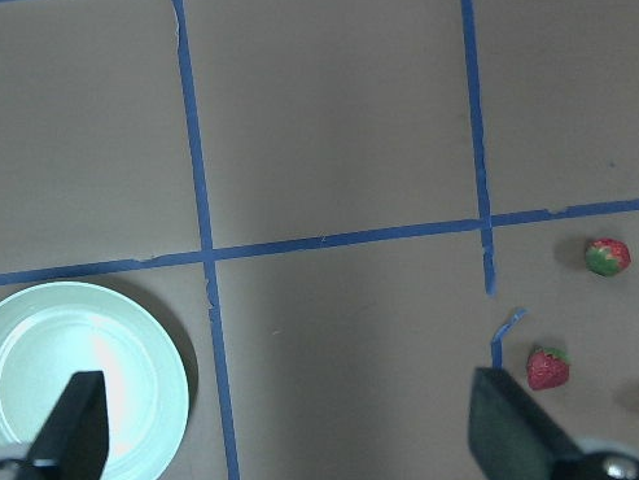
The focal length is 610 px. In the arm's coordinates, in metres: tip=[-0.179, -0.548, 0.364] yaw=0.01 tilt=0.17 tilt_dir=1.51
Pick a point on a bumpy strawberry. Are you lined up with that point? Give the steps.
Bumpy strawberry: pixel (548, 365)
Where the gripper would land: (262, 268)
Offset right in the picture ≈ 0.235 m
Offset up in the picture ≈ -0.080 m
Picture right, in the arm's axes = (cos(yaw), sin(yaw)) = (cos(0.01), sin(0.01)) = (1.000, 0.010)
Picture up, in the arm's axes = (-sin(yaw), cos(yaw)) = (-0.010, 1.000)
Move = offset right * picture right + offset up * picture up = 0.235 * (1.000, 0.010) + (-0.080) * (-0.010, 1.000) = (0.236, -0.078) m
Target = tip + move = (-0.179, -0.548) + (0.236, -0.078) = (0.057, -0.626) m
Length of the move = sqrt(0.236^2 + (-0.078)^2) = 0.249 m
Lined up (within 0.02 m)? 0.249 >= 0.02, so no
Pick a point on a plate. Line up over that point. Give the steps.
Plate: pixel (53, 331)
Where the gripper would land: (262, 268)
Offset right in the picture ≈ -0.180 m
Offset up in the picture ≈ -0.052 m
Picture right, in the arm's axes = (cos(yaw), sin(yaw)) = (cos(0.01), sin(0.01)) = (1.000, 0.010)
Picture up, in the arm's axes = (-sin(yaw), cos(yaw)) = (-0.010, 1.000)
Move = offset right * picture right + offset up * picture up = -0.180 * (1.000, 0.010) + (-0.052) * (-0.010, 1.000) = (-0.179, -0.054) m
Target = tip + move = (-0.179, -0.548) + (-0.179, -0.054) = (-0.358, -0.602) m
Length of the move = sqrt((-0.179)^2 + (-0.054)^2) = 0.187 m
Lined up to begin with (within 0.02 m)? 0.187 >= 0.02, so no
